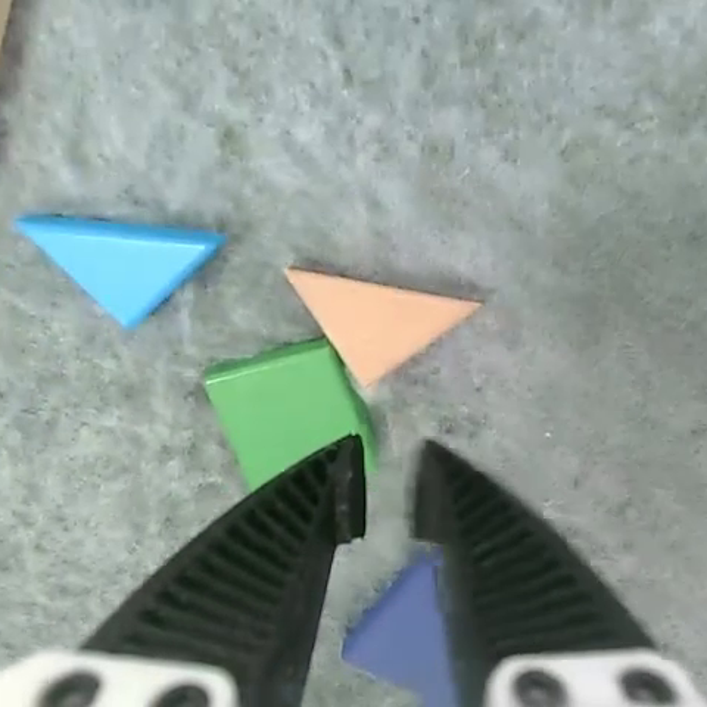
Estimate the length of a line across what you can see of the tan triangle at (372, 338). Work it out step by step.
Real size ~ 2.7 cm
Endpoints: (364, 387), (383, 284)
Size in the image = sqrt((383 - 364)**2 + (387 - 284)**2) = 105 px
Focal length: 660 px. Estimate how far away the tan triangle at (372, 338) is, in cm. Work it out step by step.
Depth = focal length * real size / size in the image = 660 * 2.7 / 105 = 17.0 cm
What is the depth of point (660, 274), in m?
0.16
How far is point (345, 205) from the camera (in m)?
0.15
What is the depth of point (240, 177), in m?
0.15
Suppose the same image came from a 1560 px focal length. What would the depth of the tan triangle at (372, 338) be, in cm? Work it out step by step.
Depth = focal length * real size / size in the image = 1560 * 2.7 / 105 = 40.1 cm
